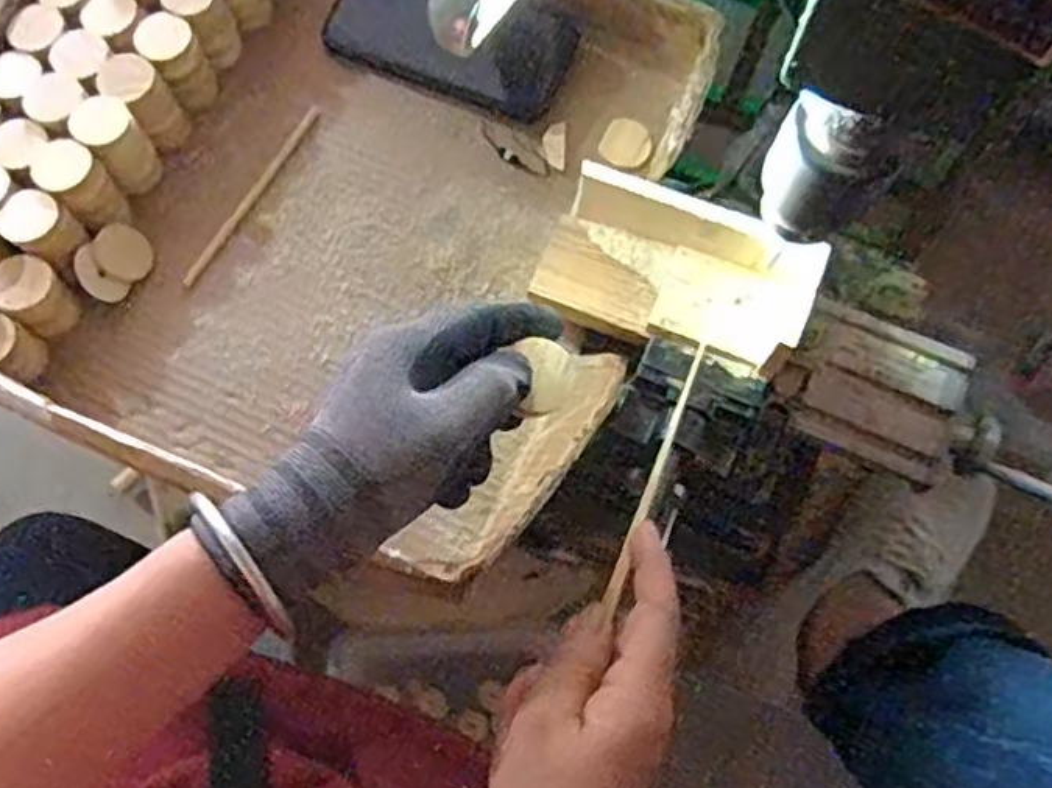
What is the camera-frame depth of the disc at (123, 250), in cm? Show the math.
Edge pixels: (92, 254), (155, 254)
Actual size across the view ≈ 3.8 cm
Size in the image = 155 - 92 = 63 px
Focal length ≈ 890 px
Depth = focal length · actual size / size in the image = 890 · 3.8 / 63 = 53.7 cm
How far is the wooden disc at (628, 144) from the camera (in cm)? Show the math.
Edge pixels: (597, 148), (653, 148)
Actual size across the view ≈ 3.7 cm
Size in the image = 653 - 597 = 56 px
Depth = focal length · actual size / size in the image = 890 · 3.7 / 56 = 58.8 cm
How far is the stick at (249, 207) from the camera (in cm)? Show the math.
Edge pixels: (319, 109), (185, 287)
Actual size across the view ≈ 14.4 cm
Size in the image = √((319 - 185)² + (287 - 109)²) = 223 px
Depth = focal length · actual size / size in the image = 890 · 14.4 / 223 = 57.5 cm
